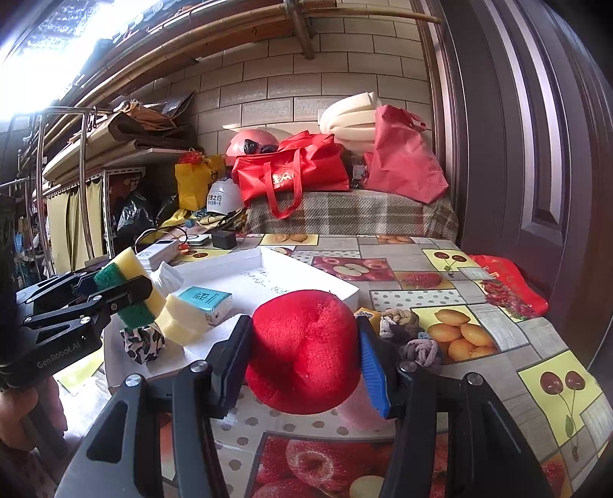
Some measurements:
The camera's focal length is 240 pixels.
So how far away from us is the tray at (306, 276) in this picture?
Answer: 36.7 cm.
How much distance lies between the tray at (306, 276) and the red plush mushroom at (306, 349), point to point?
Answer: 27.2 cm.
Need depth of the tissue pack at (208, 301) from the camera.
Answer: 28.0 cm.
What distance is the spot at (472, 95) from the camera at?
Answer: 50.1 cm.
From the camera, how far is the red plush mushroom at (306, 349)?
Answer: 9.6 cm.
Give me the depth of the fruit-pattern tablecloth at (478, 290).
Answer: 33.0 cm.
From where this photo was taken, how far away is the spot at (388, 392)?
Answer: 6.6 cm.
